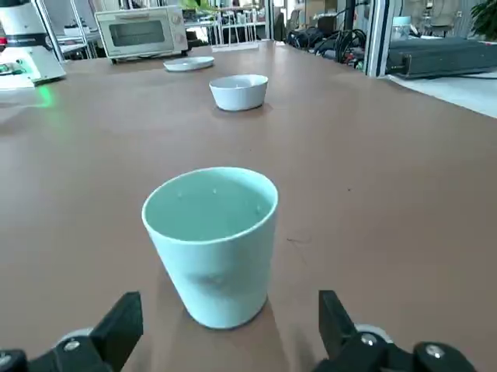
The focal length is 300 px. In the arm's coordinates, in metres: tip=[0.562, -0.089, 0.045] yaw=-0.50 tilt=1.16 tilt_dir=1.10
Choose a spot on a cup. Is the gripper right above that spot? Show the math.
Cup: pixel (213, 244)
Going straight down, the gripper lands at: (233, 292)
Error right in the image ≈ -0.006 m
Error up in the image ≈ 0.000 m
Image right, in the arm's axes = (cos(yaw), sin(yaw)) = (cos(-0.50), sin(-0.50)) = (0.878, -0.479)
Image up, in the arm's axes = (-sin(yaw), cos(yaw)) = (0.479, 0.878)
Move = error right × image right + error up × image up = -0.006 × (0.878, -0.479) + 0.000 × (0.479, 0.878) = (-0.005, 0.003) m
Goal = tip + move = (0.562, -0.089) + (-0.005, 0.003) = (0.557, -0.086) m
Distance to move = √((-0.005)² + 0.003²) = 0.006 m
Lined up (within 0.02 m)? 0.006 < 0.02, so yes
